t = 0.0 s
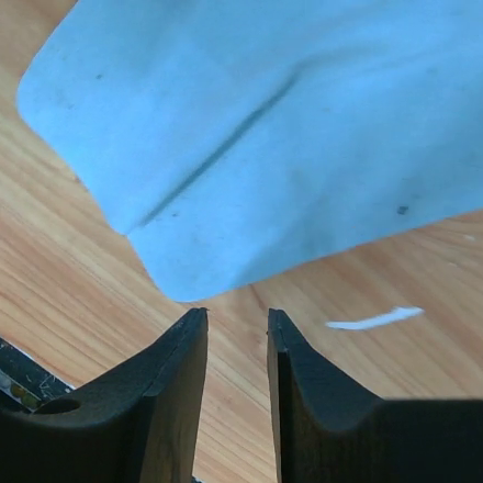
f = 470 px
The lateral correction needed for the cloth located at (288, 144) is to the right.
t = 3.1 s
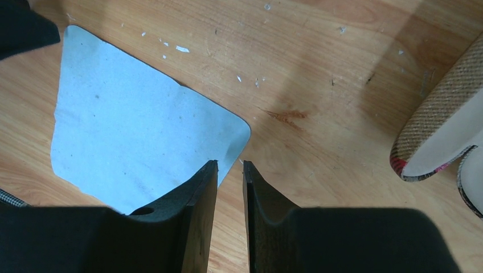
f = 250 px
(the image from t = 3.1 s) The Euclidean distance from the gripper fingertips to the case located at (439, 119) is 4.0 inches.
